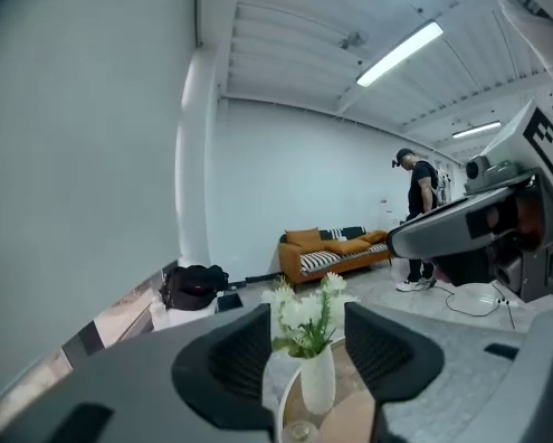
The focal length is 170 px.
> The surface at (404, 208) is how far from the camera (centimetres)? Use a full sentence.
In this image, the depth of the surface at (404, 208) is roughly 312.8 cm.
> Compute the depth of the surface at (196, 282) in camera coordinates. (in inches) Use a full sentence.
The depth of the surface at (196, 282) is 35.9 in.
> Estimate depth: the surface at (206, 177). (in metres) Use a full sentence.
Measured from the camera, the surface at (206, 177) is 1.356 m away.
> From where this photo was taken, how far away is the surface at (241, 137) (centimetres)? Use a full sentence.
Measured from the camera, the surface at (241, 137) is 241.3 cm away.
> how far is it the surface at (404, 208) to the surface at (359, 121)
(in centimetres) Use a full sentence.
The distance of the surface at (404, 208) from the surface at (359, 121) is about 218.5 cm.
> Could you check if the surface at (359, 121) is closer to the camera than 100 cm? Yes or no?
No.
